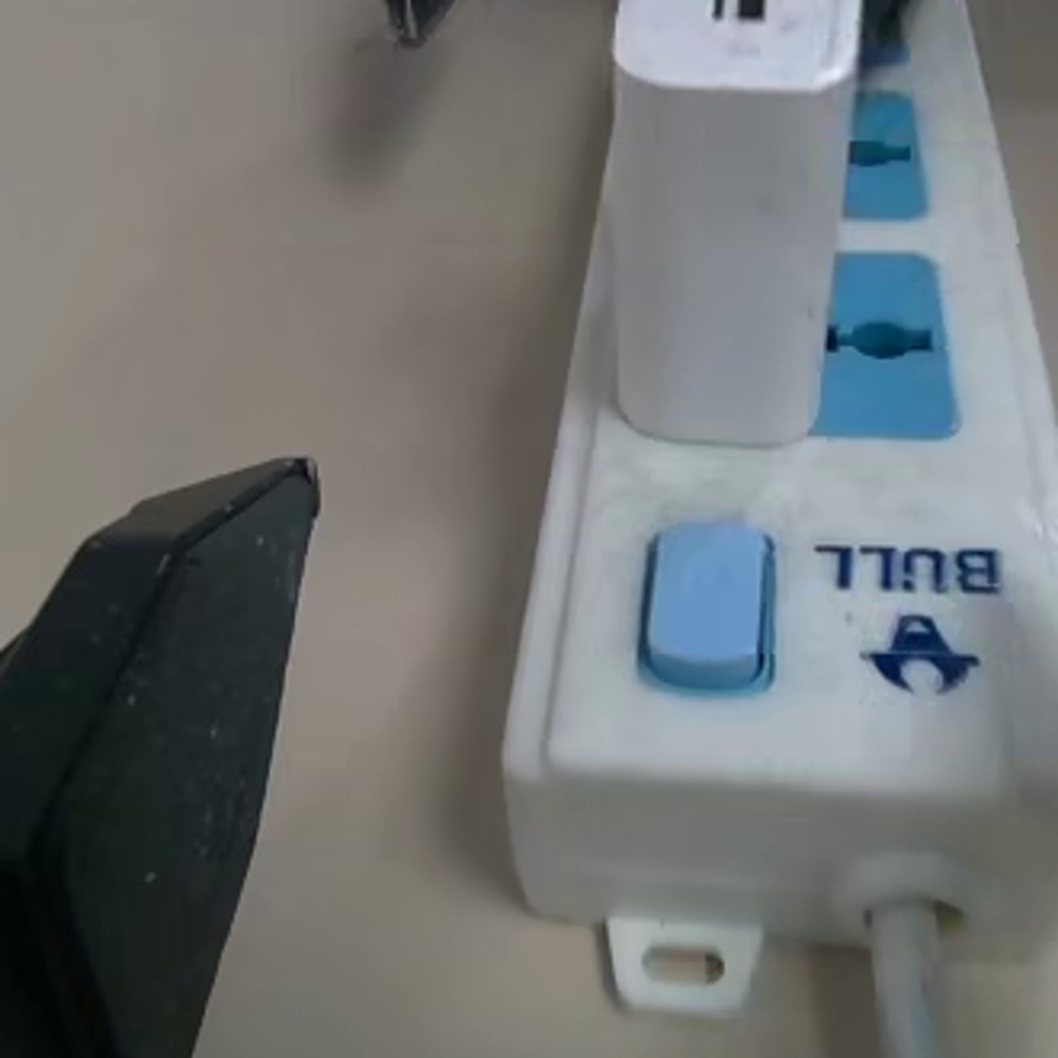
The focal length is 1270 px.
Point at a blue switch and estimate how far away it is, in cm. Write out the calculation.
Location: (706, 639)
Opposite edges: (705, 524), (705, 694)
Size in the image = 694 - 524 = 170 px
Physical size: about 1.7 cm
Depth = focal length * physical size / size in the image = 1270 * 1.7 / 170 = 12.7 cm
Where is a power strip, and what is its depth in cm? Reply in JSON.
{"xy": [918, 742], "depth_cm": 11.4}
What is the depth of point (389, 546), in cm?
16.8
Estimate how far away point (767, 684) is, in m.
0.119
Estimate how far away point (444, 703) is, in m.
0.152
